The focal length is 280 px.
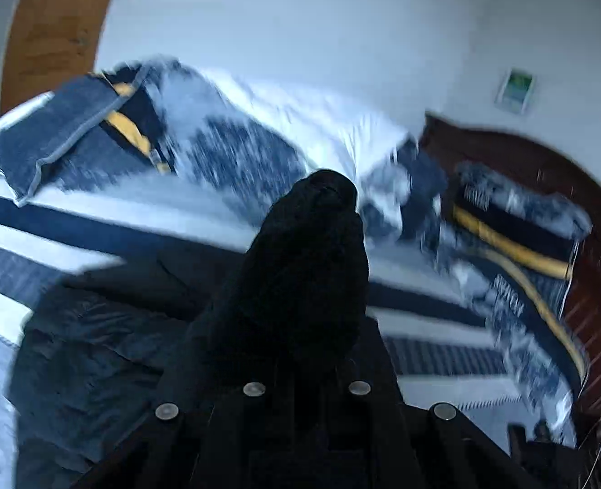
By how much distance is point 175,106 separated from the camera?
0.65 meters

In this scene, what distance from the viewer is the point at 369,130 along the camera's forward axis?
84.6 cm

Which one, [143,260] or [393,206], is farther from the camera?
[393,206]

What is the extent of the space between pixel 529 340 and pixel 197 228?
2.906 feet

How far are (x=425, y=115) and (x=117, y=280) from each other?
205.3 cm

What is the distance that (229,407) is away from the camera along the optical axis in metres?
0.07

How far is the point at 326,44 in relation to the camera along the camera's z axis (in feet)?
4.50

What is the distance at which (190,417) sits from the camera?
0.07 meters

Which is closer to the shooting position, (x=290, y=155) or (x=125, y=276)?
(x=125, y=276)

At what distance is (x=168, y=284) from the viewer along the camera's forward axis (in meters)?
0.35

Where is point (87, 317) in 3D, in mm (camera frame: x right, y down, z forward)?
(-270, 86, 268)

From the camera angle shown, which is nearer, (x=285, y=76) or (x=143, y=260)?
(x=143, y=260)

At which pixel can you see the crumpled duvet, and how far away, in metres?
(247,154), 0.676 metres

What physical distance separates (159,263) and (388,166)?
0.64m

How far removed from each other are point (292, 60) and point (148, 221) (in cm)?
141.5

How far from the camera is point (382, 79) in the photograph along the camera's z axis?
5.055 ft

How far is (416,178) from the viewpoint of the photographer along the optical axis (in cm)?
88.3

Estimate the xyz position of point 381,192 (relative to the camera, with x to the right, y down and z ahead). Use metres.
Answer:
(0.217, -0.141, 0.718)

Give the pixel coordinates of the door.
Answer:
[52, 27]
